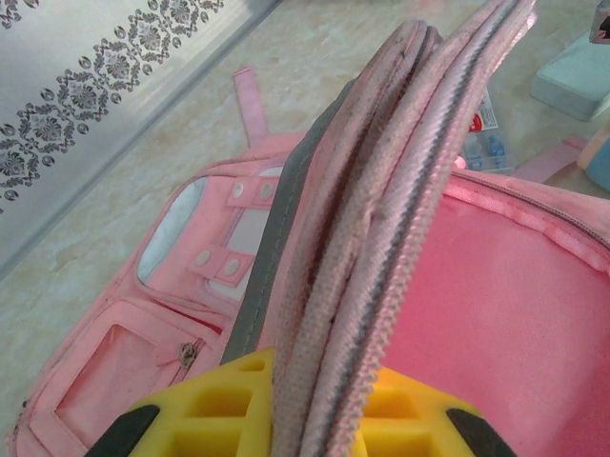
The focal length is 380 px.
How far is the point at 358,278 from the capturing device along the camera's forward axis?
6.2 centimetres

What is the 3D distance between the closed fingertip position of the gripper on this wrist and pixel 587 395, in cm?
18.9

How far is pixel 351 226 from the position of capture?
6.5 cm

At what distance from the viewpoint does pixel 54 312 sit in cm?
40.3

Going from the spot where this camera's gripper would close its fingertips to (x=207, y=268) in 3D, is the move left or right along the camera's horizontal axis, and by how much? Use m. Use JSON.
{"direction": "left", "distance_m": 0.070}

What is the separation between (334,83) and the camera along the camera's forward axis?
462mm

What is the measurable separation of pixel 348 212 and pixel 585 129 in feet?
1.259

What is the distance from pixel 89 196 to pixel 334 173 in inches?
19.45

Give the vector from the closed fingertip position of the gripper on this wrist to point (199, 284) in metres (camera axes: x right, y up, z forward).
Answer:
(-0.075, -0.005, 0.187)

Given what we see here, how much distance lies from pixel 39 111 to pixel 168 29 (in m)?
0.201

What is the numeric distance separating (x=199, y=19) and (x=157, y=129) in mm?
177

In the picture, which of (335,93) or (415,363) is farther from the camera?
(335,93)

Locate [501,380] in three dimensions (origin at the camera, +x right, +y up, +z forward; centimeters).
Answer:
(11.5, -8.4, 20.9)

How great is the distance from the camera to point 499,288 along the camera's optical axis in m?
0.229

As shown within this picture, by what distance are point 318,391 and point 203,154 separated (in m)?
0.440

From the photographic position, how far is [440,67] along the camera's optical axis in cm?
7.4

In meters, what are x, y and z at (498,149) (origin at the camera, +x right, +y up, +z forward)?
(0.186, 0.077, 0.347)

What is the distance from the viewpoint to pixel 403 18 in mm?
486

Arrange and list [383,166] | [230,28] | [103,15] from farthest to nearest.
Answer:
1. [230,28]
2. [103,15]
3. [383,166]

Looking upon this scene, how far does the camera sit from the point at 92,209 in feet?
1.538

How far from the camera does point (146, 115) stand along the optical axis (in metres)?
0.538

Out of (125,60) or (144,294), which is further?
(125,60)

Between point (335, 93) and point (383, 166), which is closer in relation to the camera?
point (383, 166)

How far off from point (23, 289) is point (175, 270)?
0.867 ft

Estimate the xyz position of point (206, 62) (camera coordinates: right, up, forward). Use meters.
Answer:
(-0.140, 0.256, 0.564)

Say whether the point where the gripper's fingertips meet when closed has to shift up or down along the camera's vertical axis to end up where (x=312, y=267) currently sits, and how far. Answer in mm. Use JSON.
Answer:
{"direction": "up", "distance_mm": 27}

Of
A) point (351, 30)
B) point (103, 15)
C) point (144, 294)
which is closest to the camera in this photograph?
point (144, 294)
